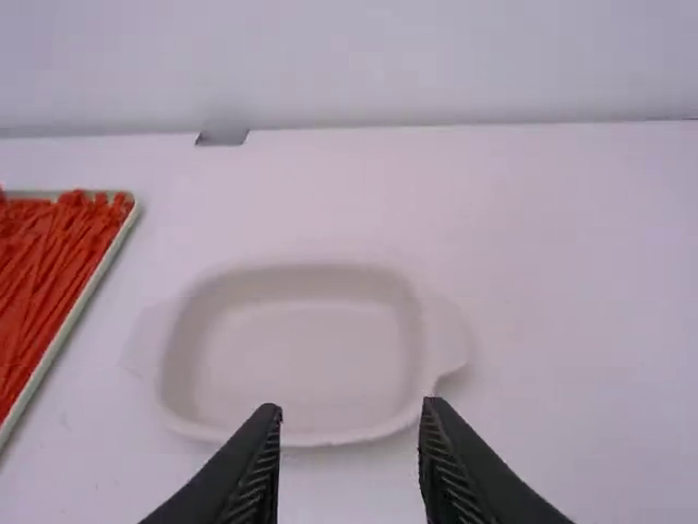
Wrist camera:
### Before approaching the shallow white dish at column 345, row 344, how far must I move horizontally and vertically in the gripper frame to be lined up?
0.6 centimetres left, then 12.6 centimetres down

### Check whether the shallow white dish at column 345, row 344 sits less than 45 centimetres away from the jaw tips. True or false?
True

